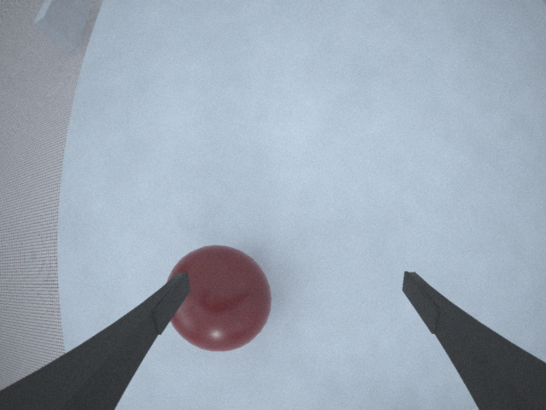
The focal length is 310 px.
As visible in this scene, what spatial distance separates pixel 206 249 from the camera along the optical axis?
7.43 inches

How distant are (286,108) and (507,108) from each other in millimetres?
207

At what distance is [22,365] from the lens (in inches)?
40.83

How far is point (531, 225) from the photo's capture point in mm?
198

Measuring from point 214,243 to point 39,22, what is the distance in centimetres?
172.8

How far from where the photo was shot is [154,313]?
0.106 metres

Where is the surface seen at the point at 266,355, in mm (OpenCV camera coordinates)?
(-6, 114, 218)

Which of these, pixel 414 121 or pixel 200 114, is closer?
pixel 414 121

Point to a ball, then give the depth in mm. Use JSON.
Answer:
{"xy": [222, 299], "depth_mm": 165}

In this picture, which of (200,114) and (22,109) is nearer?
(200,114)

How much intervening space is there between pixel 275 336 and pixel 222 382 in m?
0.060

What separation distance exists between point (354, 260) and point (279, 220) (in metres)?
0.064

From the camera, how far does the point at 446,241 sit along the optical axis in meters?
0.211

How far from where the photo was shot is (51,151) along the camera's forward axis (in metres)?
1.229

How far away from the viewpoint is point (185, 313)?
165mm

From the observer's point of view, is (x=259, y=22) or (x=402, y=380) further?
(x=259, y=22)

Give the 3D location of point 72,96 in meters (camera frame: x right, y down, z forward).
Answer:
(-1.013, -0.534, 1.280)

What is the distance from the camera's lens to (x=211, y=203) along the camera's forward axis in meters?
0.251
